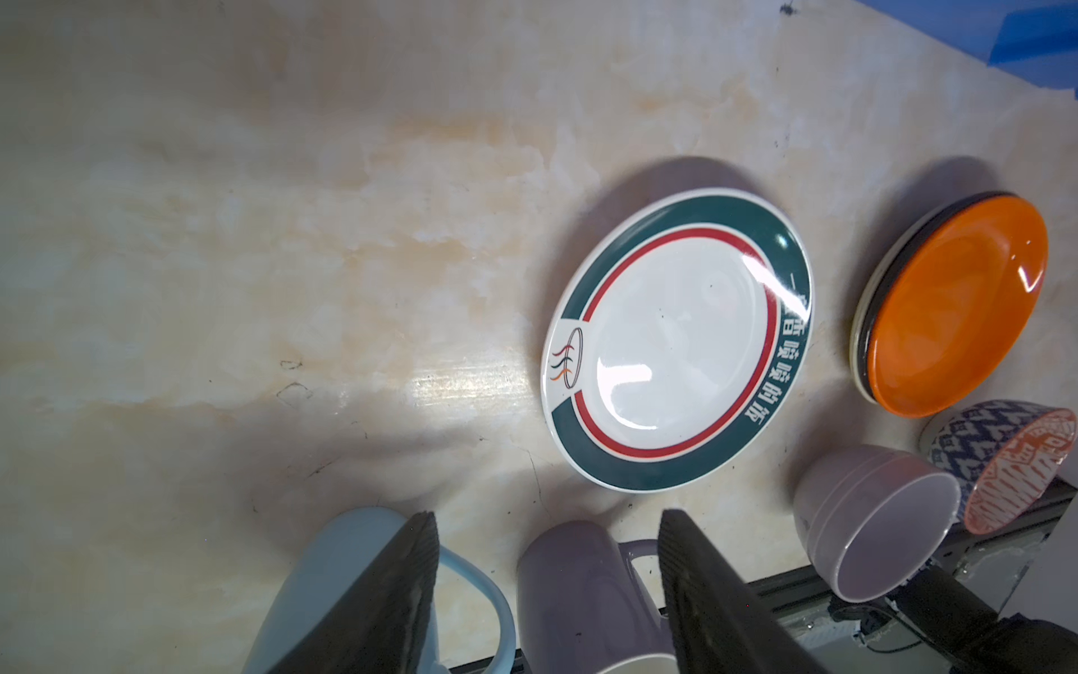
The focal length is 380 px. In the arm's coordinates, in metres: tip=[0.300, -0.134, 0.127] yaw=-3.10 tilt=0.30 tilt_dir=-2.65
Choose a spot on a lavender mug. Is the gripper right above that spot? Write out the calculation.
Lavender mug: pixel (593, 625)
Where the gripper would land: (479, 347)
Gap right in the image ≈ 0.046 m
Gap up in the image ≈ -0.133 m
Image right, in the arm's axes = (cos(yaw), sin(yaw)) = (cos(-3.10), sin(-3.10)) = (-0.999, -0.042)
Image up, in the arm's axes = (-sin(yaw), cos(yaw)) = (0.042, -0.999)
Move = gap right × image right + gap up × image up = 0.046 × (-0.999, -0.042) + (-0.133) × (0.042, -0.999) = (-0.052, 0.131) m
New position = tip + move = (0.300, -0.134) + (-0.052, 0.131) = (0.248, -0.003) m
Length of the move = √((-0.052)² + 0.131²) = 0.141 m
Lined up (within 0.02 m)? 0.141 ≥ 0.02, so no
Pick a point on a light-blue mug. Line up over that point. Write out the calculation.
Light-blue mug: pixel (346, 546)
Where the gripper would land: (479, 347)
Gap right in the image ≈ -0.074 m
Gap up in the image ≈ -0.082 m
Image right, in the arm's axes = (cos(yaw), sin(yaw)) = (cos(-3.10), sin(-3.10)) = (-0.999, -0.042)
Image up, in the arm's axes = (-sin(yaw), cos(yaw)) = (0.042, -0.999)
Move = gap right × image right + gap up × image up = -0.074 × (-0.999, -0.042) + (-0.082) × (0.042, -0.999) = (0.070, 0.085) m
New position = tip + move = (0.300, -0.134) + (0.070, 0.085) = (0.370, -0.049) m
Length of the move = √(0.070² + 0.085²) = 0.110 m
Lined up before the move (within 0.02 m)? 0.110 ≥ 0.02, so no
